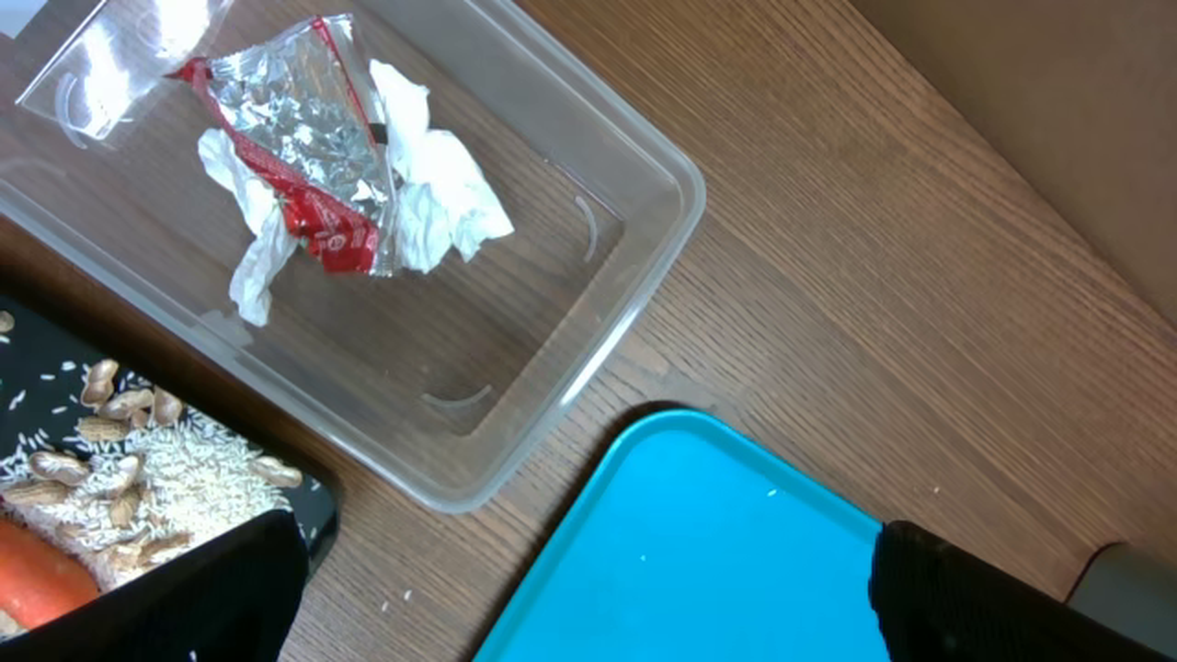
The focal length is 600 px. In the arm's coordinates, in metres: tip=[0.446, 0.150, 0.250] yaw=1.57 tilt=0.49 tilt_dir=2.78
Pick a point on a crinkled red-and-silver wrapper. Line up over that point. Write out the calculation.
Crinkled red-and-silver wrapper: pixel (287, 92)
Where the gripper would land: (507, 391)
Gap right in the picture ~ -0.103 m
Gap up in the picture ~ 0.143 m
Picture right, in the arm's axes = (cos(yaw), sin(yaw)) = (cos(1.57), sin(1.57)) = (0.001, 1.000)
Picture up, in the arm's axes = (-sin(yaw), cos(yaw)) = (-1.000, 0.001)
Move = gap right * picture right + gap up * picture up = -0.103 * (0.001, 1.000) + 0.143 * (-1.000, 0.001) = (-0.143, -0.103) m
Target = tip + move = (0.446, 0.150) + (-0.143, -0.103) = (0.303, 0.047) m
Distance to move = sqrt((-0.143)**2 + (-0.103)**2) = 0.176 m
Lined up before moving (within 0.02 m)? 0.176 >= 0.02, so no
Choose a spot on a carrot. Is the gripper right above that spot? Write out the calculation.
Carrot: pixel (46, 582)
Where the gripper would land: (507, 391)
Gap right in the picture ~ -0.220 m
Gap up in the picture ~ -0.087 m
Picture right, in the arm's axes = (cos(yaw), sin(yaw)) = (cos(1.57), sin(1.57)) = (0.001, 1.000)
Picture up, in the arm's axes = (-sin(yaw), cos(yaw)) = (-1.000, 0.001)
Move = gap right * picture right + gap up * picture up = -0.220 * (0.001, 1.000) + (-0.087) * (-1.000, 0.001) = (0.087, -0.220) m
Target = tip + move = (0.446, 0.150) + (0.087, -0.220) = (0.533, -0.070) m
Distance to move = sqrt(0.087**2 + (-0.220)**2) = 0.237 m
Lined up (within 0.02 m)? 0.237 >= 0.02, so no
